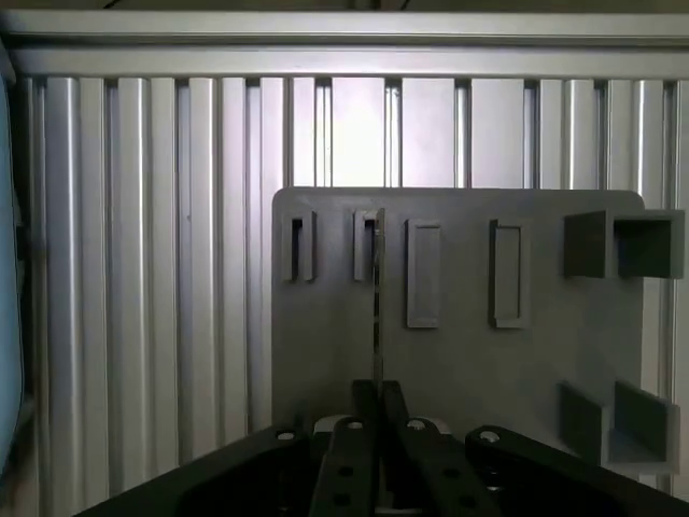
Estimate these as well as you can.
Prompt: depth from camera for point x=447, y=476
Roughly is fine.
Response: Looks like 3 inches.

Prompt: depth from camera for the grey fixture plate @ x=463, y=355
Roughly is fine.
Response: Looks like 9 inches.

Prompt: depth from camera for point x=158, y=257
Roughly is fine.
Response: Looks like 9 inches.

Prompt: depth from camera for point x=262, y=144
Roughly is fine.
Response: Looks like 9 inches.

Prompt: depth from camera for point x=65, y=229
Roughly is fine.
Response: Looks like 9 inches.

